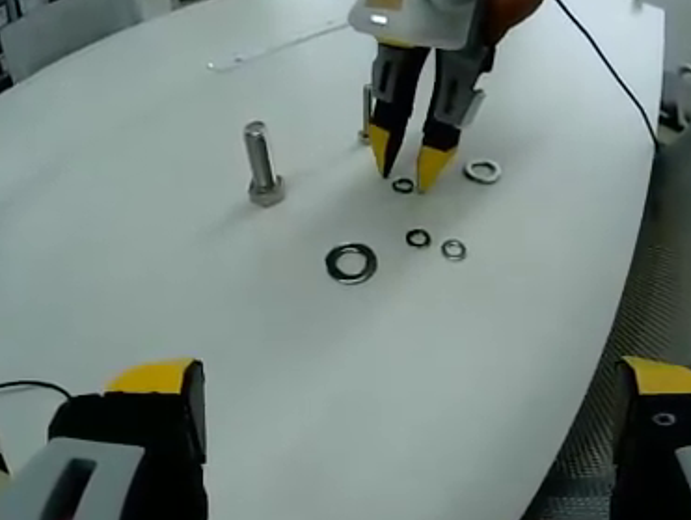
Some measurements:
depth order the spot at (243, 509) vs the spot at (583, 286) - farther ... The spot at (583, 286).
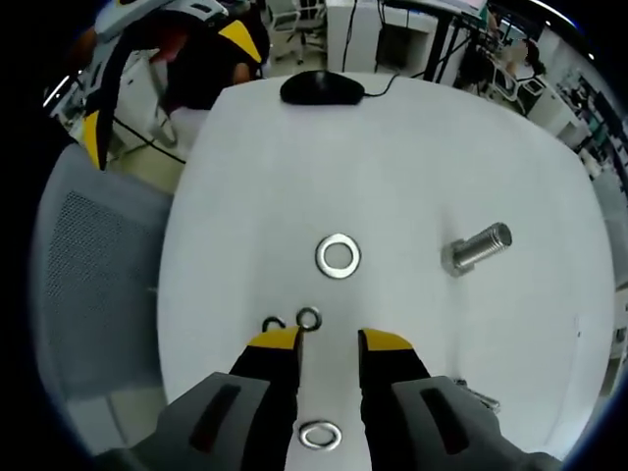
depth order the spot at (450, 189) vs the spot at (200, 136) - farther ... The spot at (200, 136).
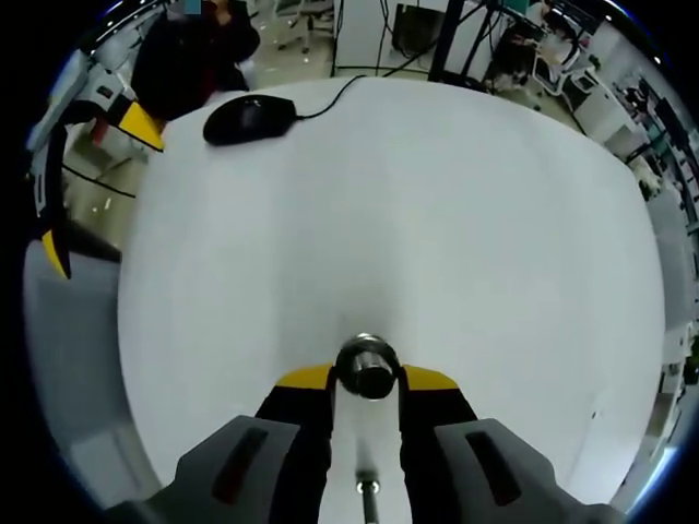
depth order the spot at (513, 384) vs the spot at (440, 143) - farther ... The spot at (440, 143).
